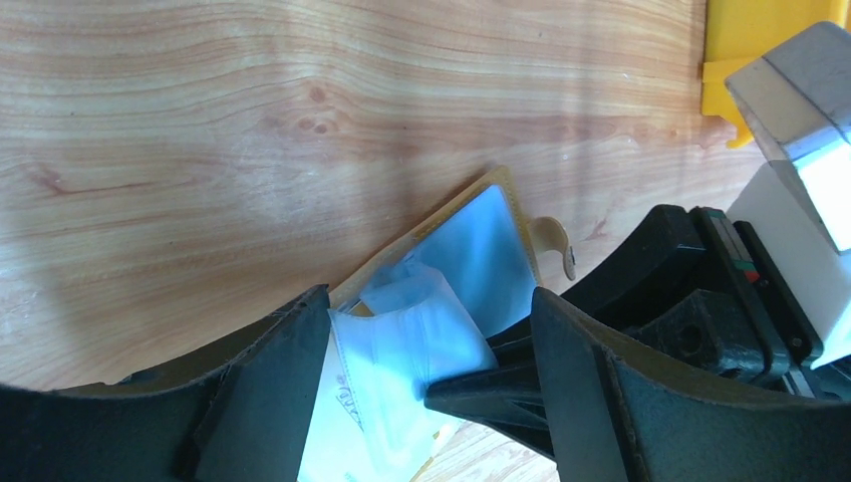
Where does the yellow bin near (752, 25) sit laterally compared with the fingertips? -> About 21.8 centimeters to the right, I think.
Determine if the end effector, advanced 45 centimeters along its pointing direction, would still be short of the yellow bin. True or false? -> false
